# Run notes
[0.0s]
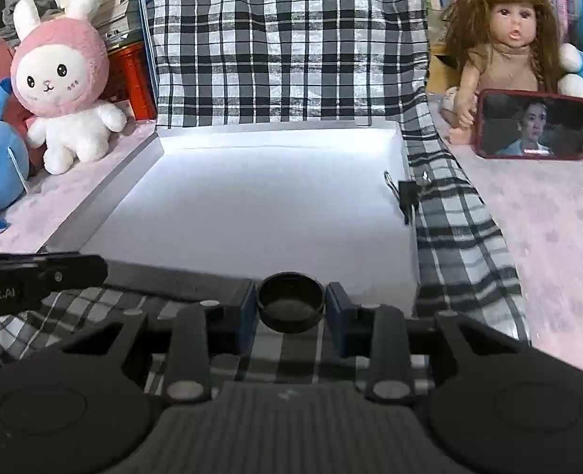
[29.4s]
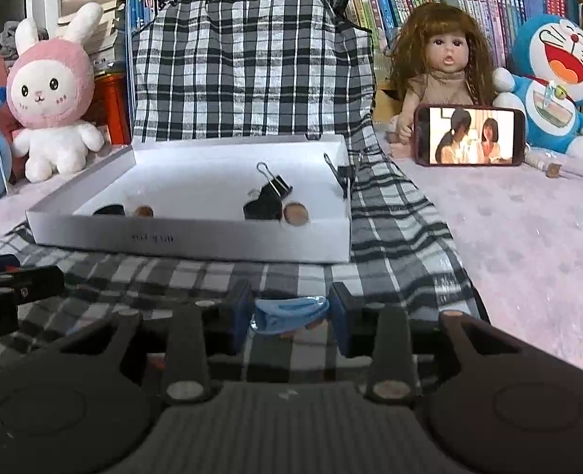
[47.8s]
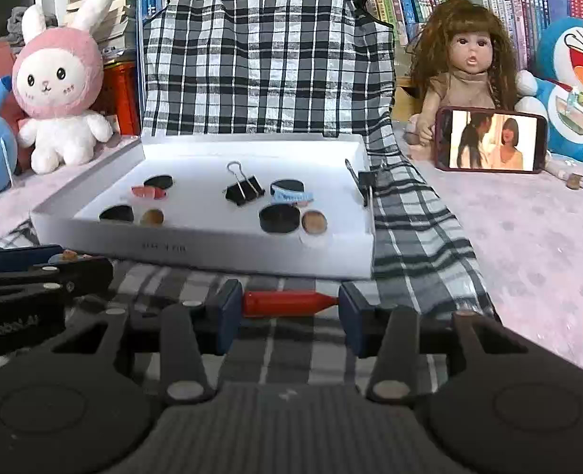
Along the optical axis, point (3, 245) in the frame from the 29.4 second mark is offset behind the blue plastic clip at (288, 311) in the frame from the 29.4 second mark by 12.5 centimeters.
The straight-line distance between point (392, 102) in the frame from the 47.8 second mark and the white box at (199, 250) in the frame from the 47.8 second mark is 39.0 centimeters.
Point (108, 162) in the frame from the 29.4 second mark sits 41.7 centimeters from the camera.
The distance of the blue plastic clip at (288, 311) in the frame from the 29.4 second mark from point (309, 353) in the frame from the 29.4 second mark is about 4.9 centimeters.
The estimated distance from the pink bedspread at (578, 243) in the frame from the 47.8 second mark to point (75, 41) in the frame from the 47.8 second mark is 69.2 centimeters.
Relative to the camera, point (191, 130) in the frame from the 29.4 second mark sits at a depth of 53.4 centimeters.
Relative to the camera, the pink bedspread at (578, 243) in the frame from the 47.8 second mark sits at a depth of 25.1 centimeters.
